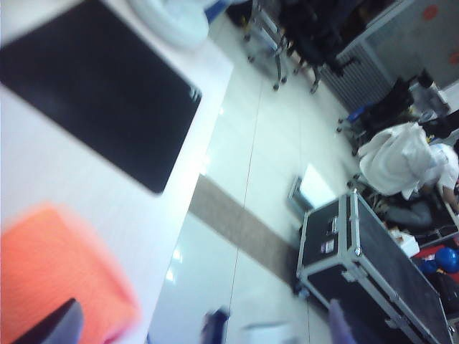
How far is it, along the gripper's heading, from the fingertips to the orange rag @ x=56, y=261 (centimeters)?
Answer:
About 18.6 centimeters along the axis.
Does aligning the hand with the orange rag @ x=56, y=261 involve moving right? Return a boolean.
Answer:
false
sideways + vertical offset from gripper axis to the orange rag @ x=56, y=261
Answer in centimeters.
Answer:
It's 17.8 centimeters to the left and 16.5 centimeters down.
